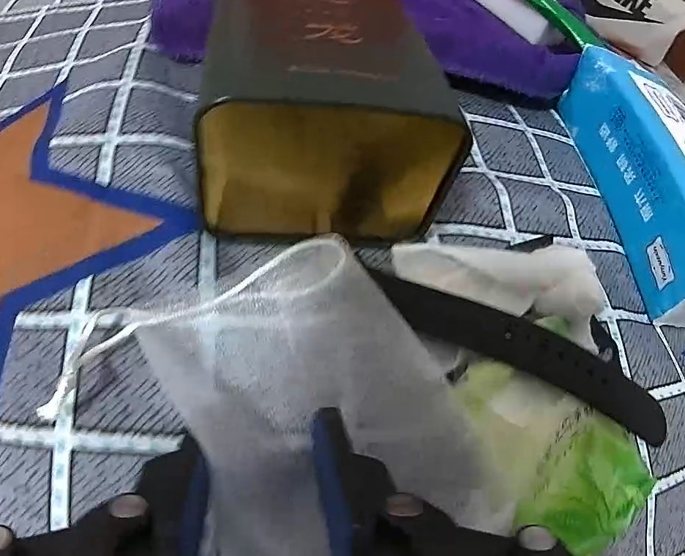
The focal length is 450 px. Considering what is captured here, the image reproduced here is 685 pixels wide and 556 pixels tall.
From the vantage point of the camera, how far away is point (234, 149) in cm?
12.0

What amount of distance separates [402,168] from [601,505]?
0.123m

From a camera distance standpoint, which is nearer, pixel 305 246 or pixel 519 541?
pixel 519 541

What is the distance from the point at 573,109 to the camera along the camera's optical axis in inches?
9.61

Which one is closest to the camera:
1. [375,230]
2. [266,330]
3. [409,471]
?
[409,471]

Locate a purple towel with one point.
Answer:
(417, 12)

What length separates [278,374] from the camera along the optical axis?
129mm

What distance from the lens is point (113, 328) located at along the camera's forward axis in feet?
0.415

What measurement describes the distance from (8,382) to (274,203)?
104mm

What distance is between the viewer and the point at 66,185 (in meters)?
0.148

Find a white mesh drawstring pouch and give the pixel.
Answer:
[292,355]

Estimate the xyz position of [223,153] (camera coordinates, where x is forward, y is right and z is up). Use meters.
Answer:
(0.121, -0.033, 0.036)

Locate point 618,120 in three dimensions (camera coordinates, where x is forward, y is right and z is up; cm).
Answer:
(20.5, 15.7, 8.8)

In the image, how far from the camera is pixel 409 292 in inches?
5.62

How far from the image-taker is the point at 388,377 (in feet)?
0.414

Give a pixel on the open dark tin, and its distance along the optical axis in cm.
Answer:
(323,105), 11.2 cm

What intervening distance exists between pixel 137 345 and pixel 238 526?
0.062 metres

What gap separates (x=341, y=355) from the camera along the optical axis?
0.428ft

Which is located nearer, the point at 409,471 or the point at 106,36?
the point at 409,471

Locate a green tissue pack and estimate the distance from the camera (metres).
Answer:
[570,458], 0.118 metres

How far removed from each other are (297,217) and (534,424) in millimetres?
100
